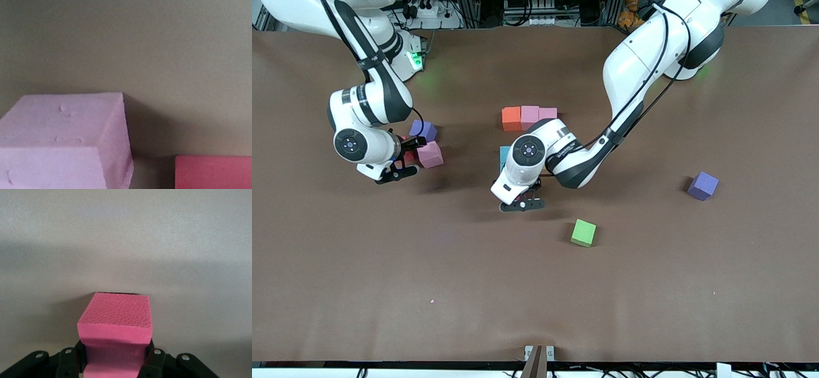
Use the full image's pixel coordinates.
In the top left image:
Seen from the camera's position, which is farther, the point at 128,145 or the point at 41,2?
the point at 128,145

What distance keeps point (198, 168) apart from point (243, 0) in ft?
0.328

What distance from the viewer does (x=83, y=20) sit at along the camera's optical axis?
18.5 cm

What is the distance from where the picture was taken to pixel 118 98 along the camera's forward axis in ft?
0.639

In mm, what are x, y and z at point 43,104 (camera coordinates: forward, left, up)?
(198, 47, -6)

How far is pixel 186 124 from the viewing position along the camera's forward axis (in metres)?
0.202

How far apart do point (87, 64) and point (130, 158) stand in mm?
65

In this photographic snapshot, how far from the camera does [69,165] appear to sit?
15.8cm

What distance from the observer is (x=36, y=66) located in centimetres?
20.3

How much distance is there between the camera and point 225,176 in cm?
18.9

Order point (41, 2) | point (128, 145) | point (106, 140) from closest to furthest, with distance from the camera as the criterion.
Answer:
point (106, 140) < point (41, 2) < point (128, 145)

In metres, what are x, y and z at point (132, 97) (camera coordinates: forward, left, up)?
(0.200, -0.004, -0.002)

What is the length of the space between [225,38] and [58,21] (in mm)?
90

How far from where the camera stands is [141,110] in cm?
20.3

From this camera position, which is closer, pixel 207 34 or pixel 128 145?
pixel 207 34

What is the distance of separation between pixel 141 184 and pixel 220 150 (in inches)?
2.39

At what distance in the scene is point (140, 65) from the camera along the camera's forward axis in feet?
0.626
